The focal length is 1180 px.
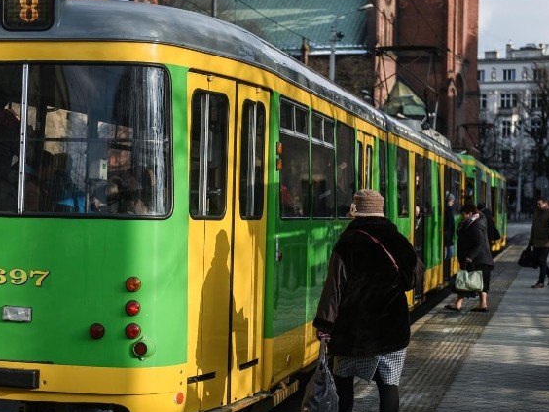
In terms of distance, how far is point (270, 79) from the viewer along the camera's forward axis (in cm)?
881

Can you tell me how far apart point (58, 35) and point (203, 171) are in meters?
1.29

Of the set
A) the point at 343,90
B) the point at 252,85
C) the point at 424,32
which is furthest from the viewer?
the point at 424,32

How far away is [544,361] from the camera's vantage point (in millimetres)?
12772

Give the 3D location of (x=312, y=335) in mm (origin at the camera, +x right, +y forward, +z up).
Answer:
(351, 10712, -1181)

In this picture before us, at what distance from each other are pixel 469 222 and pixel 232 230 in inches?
418

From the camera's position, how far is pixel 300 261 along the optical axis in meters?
9.90

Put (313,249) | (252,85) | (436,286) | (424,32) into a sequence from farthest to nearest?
(424,32)
(436,286)
(313,249)
(252,85)

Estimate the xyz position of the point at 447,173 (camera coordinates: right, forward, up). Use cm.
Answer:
(365, 2486, 68)

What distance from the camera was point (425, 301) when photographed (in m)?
22.2

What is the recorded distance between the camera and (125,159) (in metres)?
7.34

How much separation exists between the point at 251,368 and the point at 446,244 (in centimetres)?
1580

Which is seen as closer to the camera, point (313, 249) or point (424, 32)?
point (313, 249)

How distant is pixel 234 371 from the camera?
322 inches

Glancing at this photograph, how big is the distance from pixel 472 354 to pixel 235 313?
5736mm

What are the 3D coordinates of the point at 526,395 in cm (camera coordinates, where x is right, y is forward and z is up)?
(222, 1037, -168)

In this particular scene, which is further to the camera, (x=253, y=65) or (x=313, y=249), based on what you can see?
(x=313, y=249)

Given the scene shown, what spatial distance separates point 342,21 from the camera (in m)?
76.6

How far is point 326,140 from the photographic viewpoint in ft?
35.7

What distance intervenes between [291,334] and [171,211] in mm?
2543

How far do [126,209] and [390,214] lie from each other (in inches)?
371

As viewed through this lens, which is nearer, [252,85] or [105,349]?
[105,349]

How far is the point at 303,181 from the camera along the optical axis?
9.97 m
